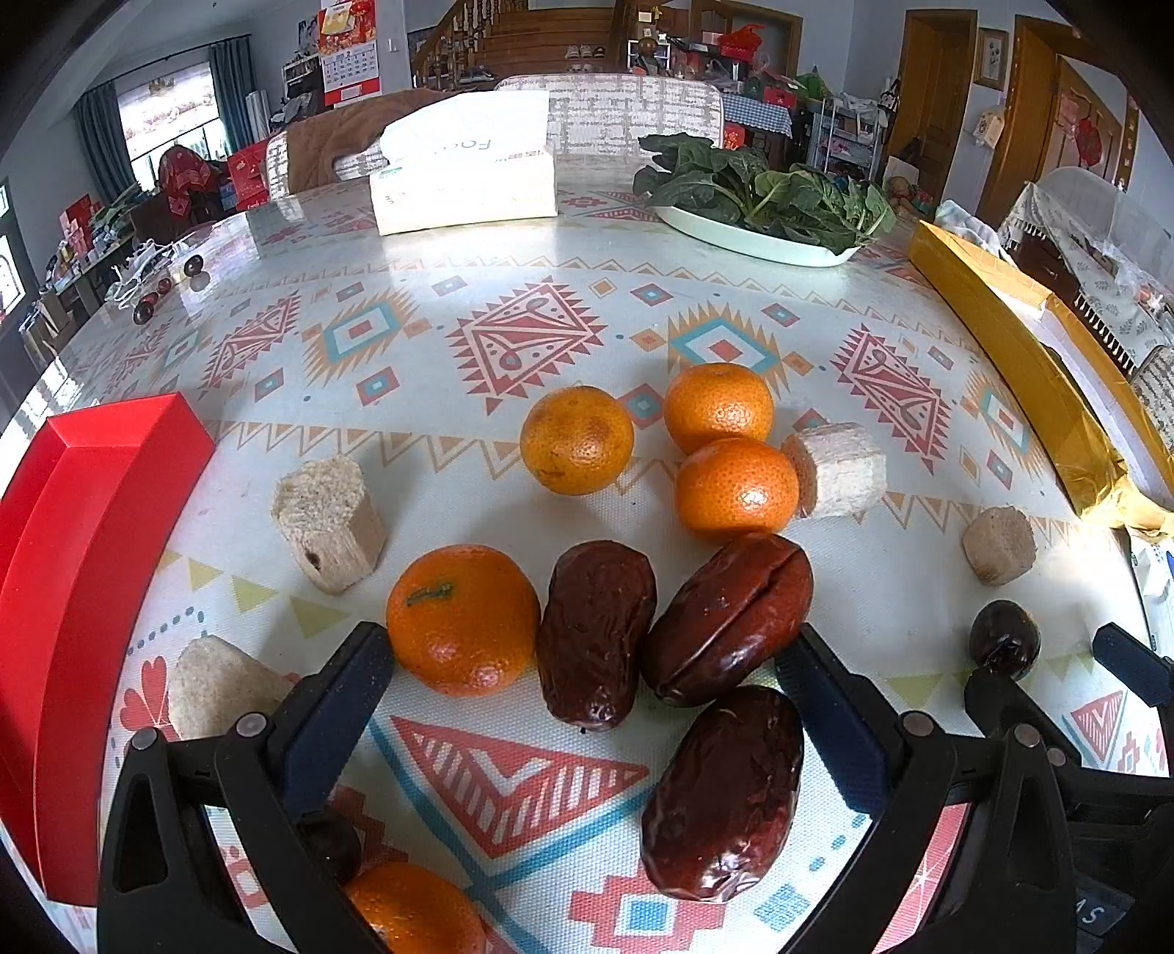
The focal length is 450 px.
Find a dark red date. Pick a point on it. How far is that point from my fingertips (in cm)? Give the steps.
Where the fingertips would meet: pixel (584, 612), depth ≈ 13.1 cm
Dark red date: pixel (601, 604), depth ≈ 9.5 cm
Forward = object depth − fingertip depth = 9.5 − 13.1 = -3.6 cm
Right of the fingertips ≈ 0.4 cm
Down from the fingertips ≈ -1.1 cm
Total distance = √(forward² + right² + down²) = √((-3.6)² + 0.4² + (-1.1)²) = 3.8 cm
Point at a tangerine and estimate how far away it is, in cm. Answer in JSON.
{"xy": [462, 610], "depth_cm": 8.9}
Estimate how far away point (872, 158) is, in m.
2.247
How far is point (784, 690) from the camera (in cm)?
10.0
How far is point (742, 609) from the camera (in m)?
0.090
